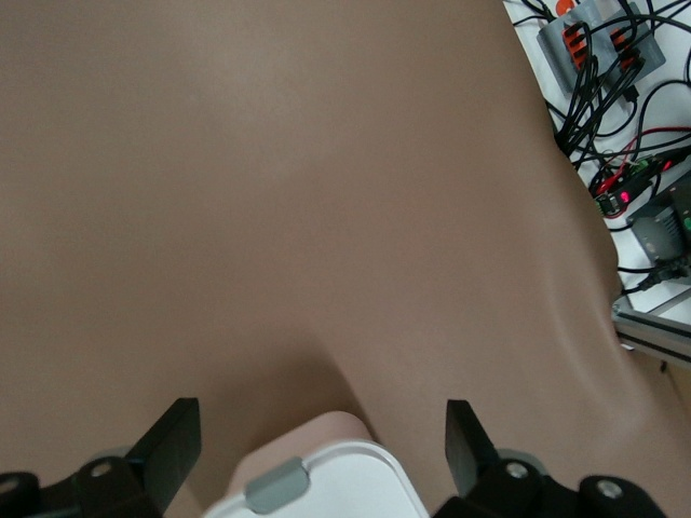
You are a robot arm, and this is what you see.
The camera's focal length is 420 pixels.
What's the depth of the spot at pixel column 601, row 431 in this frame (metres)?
0.64 metres
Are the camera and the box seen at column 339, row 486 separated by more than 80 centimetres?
No
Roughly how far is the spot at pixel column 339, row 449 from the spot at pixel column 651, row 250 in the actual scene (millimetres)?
522 millimetres
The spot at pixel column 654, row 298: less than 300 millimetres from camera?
No
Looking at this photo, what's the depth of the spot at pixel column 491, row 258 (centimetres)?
59 centimetres
